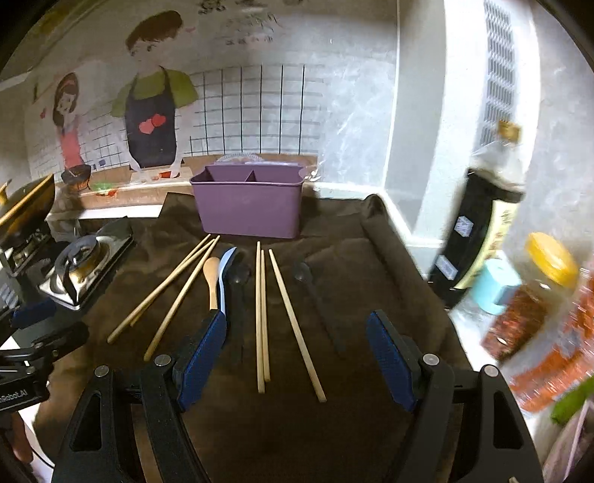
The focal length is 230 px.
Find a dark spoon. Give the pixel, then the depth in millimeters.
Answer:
[317,301], 284 millimeters

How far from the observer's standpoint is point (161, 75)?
351 millimetres

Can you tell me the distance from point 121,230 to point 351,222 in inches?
17.94

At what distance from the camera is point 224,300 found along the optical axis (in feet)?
0.885

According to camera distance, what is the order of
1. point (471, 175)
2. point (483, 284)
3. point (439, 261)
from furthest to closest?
point (439, 261), point (471, 175), point (483, 284)

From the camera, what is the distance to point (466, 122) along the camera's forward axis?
21.6 cm

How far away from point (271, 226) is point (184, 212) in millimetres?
211

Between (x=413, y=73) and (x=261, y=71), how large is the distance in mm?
281

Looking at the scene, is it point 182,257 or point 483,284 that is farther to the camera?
point 182,257

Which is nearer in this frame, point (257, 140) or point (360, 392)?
point (360, 392)

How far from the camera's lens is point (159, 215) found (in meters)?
0.439

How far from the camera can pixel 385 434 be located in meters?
0.144

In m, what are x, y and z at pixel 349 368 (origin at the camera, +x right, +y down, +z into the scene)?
(0.054, 0.130, 0.209)

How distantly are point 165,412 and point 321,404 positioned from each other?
0.584 ft

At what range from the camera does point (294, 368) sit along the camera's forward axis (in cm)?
20.9

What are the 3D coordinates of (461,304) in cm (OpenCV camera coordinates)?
(19.6, 7.3, 21.6)

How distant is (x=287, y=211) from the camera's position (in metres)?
0.367

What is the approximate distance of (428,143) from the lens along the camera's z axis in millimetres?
270
